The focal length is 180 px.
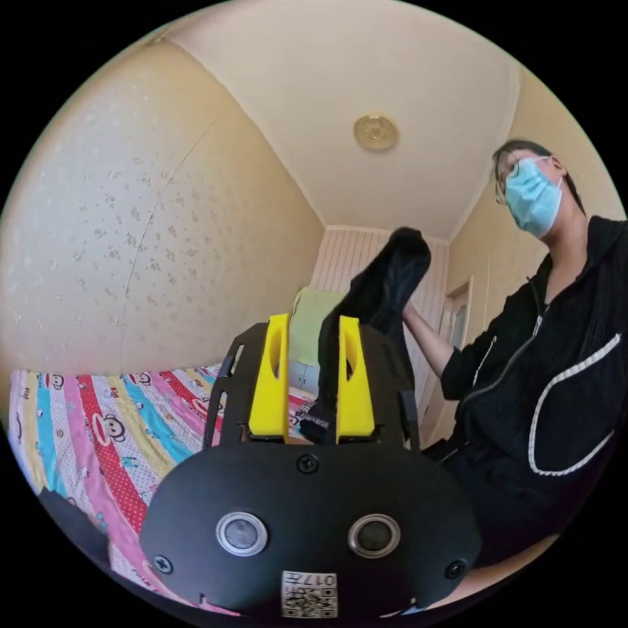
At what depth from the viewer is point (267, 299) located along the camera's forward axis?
79.08 inches

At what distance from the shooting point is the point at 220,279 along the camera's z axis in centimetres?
136.4

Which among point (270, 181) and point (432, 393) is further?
point (432, 393)

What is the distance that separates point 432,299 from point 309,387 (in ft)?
6.997

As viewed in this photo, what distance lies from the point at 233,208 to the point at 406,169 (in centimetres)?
170.2

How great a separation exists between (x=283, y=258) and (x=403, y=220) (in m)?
1.743

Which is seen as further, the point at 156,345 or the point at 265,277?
the point at 265,277

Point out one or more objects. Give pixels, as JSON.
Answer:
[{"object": "bed", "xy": [98, 418]}, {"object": "person", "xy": [543, 367]}]

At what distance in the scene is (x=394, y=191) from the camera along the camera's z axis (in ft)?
5.670

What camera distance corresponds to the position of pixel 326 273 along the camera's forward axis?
283.4 cm

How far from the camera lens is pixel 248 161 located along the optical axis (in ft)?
3.931

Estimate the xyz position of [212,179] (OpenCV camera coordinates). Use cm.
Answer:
(-76.3, -103.9, 99.0)

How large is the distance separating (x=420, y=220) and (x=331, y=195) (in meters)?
1.260

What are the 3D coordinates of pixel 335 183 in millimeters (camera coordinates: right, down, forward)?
(233, -1612, 1813)

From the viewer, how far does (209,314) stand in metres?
1.337

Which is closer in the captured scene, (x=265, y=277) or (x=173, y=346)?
(x=173, y=346)

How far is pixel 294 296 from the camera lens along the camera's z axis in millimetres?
2573

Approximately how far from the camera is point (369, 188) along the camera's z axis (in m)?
1.778
